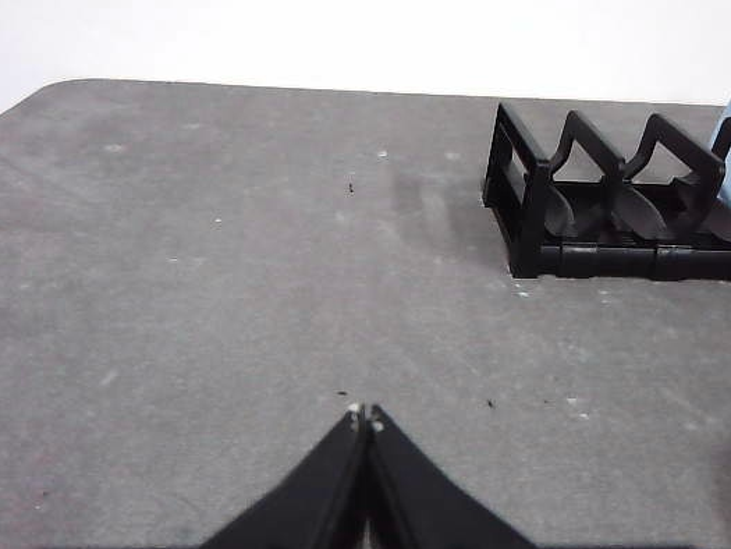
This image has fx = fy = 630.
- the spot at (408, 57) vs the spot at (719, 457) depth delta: 48 cm.
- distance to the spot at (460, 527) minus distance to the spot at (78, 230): -36 cm.
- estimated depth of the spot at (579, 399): 31 cm.
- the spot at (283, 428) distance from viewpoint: 29 cm.
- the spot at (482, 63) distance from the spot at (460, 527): 75 cm.
